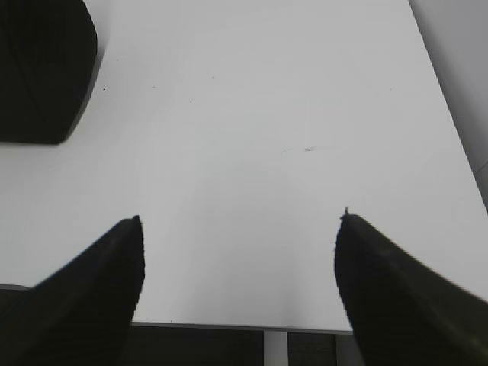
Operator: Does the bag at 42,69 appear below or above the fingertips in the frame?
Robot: above
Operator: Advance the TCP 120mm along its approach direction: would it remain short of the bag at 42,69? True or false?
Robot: true
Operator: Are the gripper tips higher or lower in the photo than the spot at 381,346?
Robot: higher
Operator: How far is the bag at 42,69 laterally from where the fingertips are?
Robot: left: 6.5in
